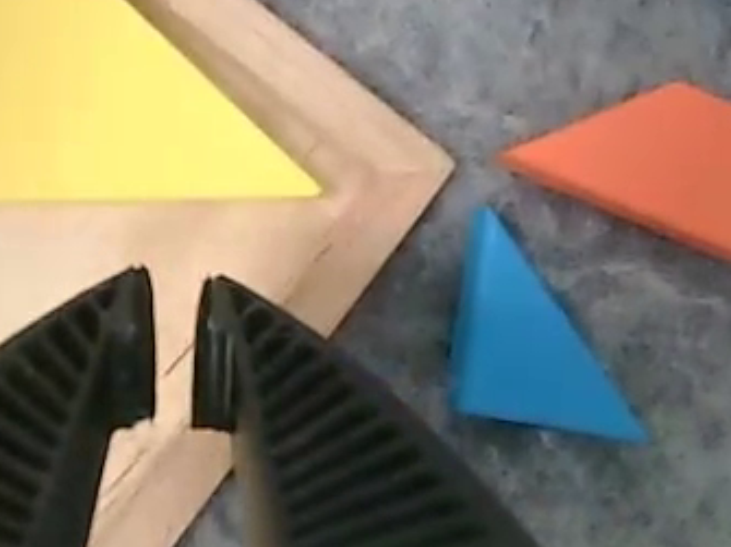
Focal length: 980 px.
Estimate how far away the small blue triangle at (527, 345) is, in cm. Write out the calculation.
Real size ≈ 2.4 cm
Edges: (451, 396), (571, 317)
Apparent size = √((571 − 451)² + (396 − 317)²) = 144 px
Distance from the camera = focal length × real size ÷ apparent size = 980 × 2.4 ÷ 144 = 16.3 cm
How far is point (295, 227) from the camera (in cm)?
17.0
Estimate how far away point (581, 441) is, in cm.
17.1
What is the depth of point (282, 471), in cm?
9.6
